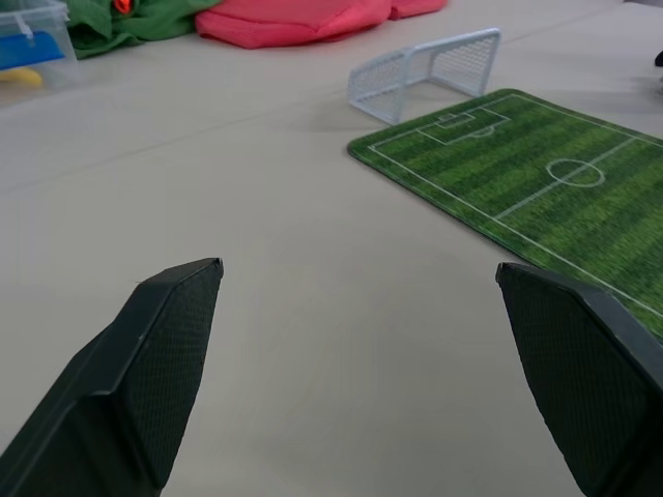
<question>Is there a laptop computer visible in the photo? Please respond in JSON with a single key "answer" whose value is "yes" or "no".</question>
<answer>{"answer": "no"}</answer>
<question>distance camera the spot at column 346, row 188</question>
<answer>250 millimetres</answer>
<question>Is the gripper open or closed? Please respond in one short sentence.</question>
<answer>The gripper is open.</answer>
<question>What distance is the mat near column 539, row 187 from the camera at?</question>
<answer>242 millimetres</answer>
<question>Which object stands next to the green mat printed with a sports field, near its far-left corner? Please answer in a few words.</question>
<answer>A small white netted goal</answer>
